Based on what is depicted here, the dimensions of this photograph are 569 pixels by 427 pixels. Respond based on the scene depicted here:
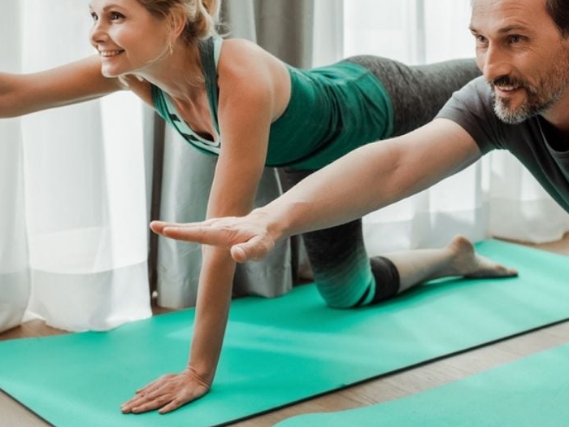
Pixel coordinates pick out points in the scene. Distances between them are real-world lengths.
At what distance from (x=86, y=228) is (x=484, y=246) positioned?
1.56m

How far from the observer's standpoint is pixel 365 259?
2530 mm

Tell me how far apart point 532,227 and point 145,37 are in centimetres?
209

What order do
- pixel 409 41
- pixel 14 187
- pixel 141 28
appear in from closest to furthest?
pixel 141 28, pixel 14 187, pixel 409 41

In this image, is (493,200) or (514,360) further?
(493,200)

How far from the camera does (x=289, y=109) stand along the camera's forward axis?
2148mm

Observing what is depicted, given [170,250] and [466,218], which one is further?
[466,218]

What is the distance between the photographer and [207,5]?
2067 mm

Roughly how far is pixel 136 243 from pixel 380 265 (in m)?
0.71

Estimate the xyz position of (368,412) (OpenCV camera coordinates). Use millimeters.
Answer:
(174, 411, 1885)

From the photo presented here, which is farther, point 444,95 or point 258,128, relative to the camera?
point 444,95

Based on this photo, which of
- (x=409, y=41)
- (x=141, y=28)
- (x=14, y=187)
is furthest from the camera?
(x=409, y=41)

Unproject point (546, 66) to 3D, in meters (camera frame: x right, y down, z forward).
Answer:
(0.42, -0.24, 1.46)

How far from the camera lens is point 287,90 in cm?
213

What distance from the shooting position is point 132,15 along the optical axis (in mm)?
1890

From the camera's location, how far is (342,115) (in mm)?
2281

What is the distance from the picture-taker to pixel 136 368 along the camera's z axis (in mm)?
2165

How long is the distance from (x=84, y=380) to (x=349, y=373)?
61cm

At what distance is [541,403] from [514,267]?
1132 millimetres

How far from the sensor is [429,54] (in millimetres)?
3291

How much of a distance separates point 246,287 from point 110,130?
64 cm

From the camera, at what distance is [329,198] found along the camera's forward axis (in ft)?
4.78

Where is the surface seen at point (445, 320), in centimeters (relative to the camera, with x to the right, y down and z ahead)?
(44, 29, 251)
